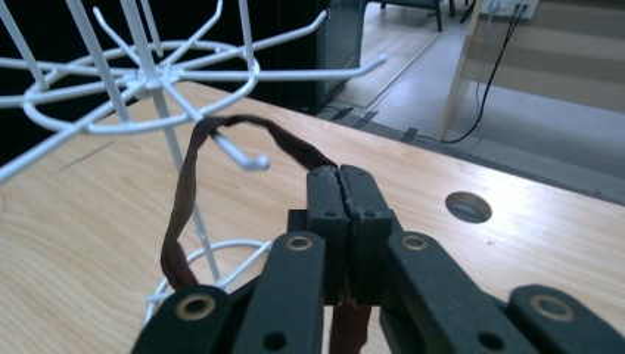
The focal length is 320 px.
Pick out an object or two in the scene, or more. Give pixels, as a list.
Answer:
- strap [187, 183]

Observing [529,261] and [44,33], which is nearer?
[529,261]

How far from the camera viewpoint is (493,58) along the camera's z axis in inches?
49.45

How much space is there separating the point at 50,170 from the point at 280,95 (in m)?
1.519

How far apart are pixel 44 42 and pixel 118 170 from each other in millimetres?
601

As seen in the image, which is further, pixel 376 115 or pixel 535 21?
pixel 376 115

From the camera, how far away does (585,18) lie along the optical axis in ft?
3.433

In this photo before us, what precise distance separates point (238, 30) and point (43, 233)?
1.241 metres

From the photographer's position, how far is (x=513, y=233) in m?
0.332

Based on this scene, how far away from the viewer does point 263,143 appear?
463 millimetres

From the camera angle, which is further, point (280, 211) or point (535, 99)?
point (535, 99)

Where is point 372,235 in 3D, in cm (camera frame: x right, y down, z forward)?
(1.5, 1.5, 8.0)

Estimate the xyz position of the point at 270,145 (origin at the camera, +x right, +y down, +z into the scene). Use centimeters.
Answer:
(-5.9, -4.5, 45.8)

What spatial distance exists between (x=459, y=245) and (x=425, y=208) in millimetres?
55

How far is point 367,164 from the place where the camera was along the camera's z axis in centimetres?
42.3

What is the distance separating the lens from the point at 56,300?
0.284m

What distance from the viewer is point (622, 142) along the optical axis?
5.167ft

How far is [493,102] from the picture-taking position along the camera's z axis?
1.905m
